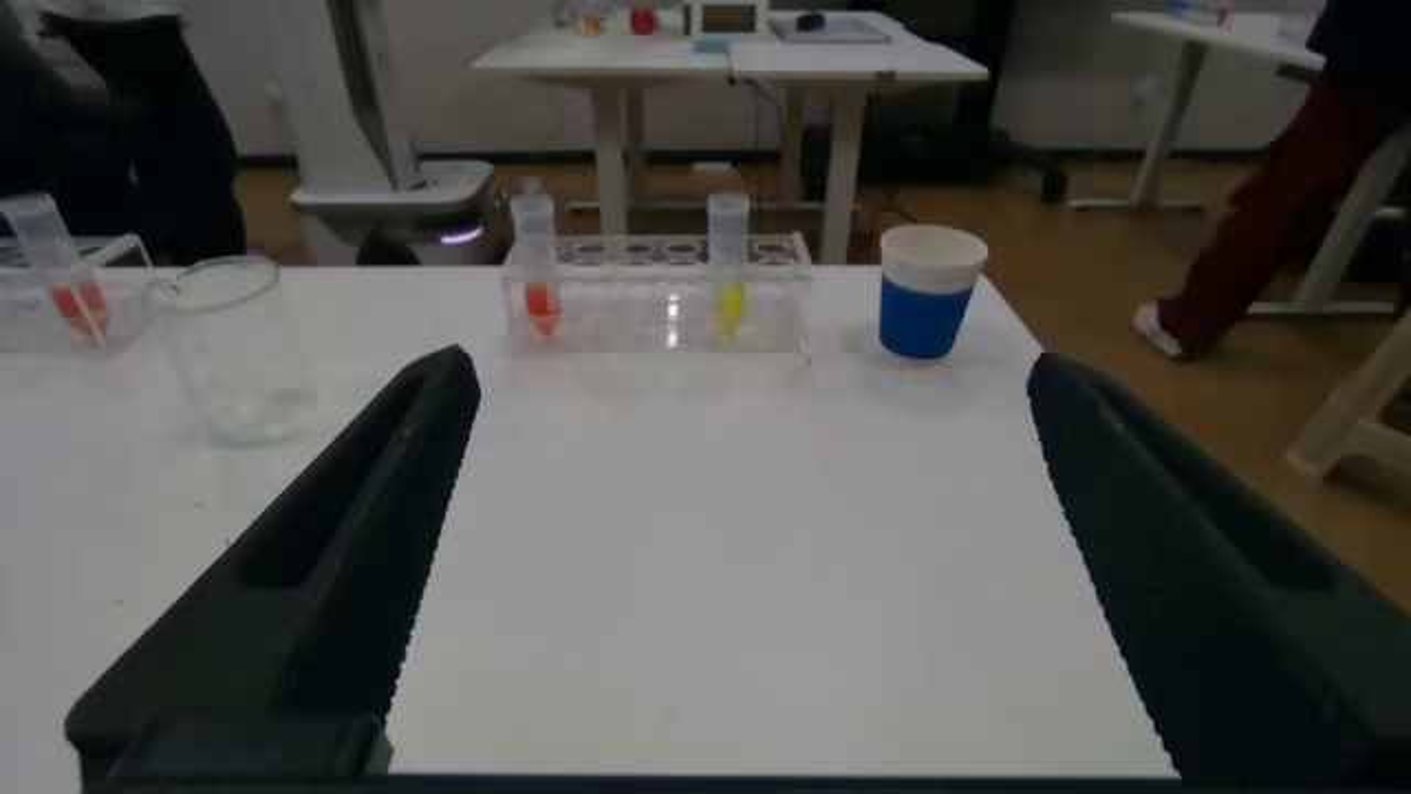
grip width for the blue-and-white paper cup @ (933, 254) - 64mm
est. length of the blue-and-white paper cup @ (933, 254) - 104mm
camera range to the blue-and-white paper cup @ (933, 254) - 555mm
